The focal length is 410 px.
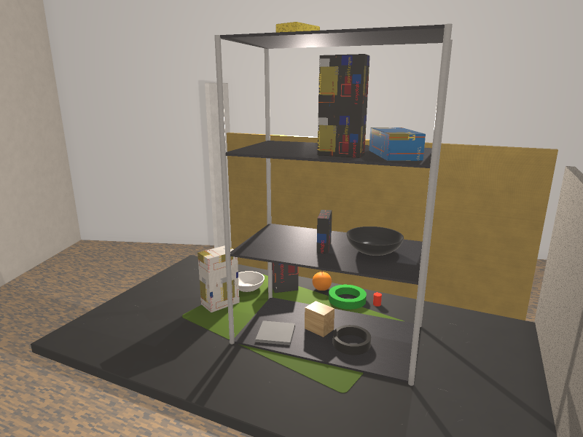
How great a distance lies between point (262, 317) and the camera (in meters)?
1.160

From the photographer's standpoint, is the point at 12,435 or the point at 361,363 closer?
the point at 361,363

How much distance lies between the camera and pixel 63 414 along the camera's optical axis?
1.961 meters

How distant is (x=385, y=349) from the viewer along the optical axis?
1018 mm

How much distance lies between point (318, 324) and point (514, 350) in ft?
1.601

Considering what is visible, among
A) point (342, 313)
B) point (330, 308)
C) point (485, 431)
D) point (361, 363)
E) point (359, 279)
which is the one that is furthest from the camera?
point (359, 279)

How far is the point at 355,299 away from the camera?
1219 mm

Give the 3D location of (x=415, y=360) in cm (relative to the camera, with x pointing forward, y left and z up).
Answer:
(88.2, -26.3, -30.1)

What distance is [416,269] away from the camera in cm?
89.7

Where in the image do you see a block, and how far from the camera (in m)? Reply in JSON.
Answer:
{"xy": [319, 318], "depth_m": 1.060}

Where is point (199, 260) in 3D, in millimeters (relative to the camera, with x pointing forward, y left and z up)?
(1189, 264, -120)

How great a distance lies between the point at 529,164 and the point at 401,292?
0.636m

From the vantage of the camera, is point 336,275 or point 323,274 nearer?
point 323,274

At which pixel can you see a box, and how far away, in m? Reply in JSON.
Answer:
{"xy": [323, 231], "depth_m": 0.965}

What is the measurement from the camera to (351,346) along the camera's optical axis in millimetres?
989

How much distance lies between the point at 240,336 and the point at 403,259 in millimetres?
456

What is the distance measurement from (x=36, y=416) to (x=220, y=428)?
880mm

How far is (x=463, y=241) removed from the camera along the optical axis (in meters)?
1.467

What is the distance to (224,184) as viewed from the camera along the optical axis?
0.924 meters
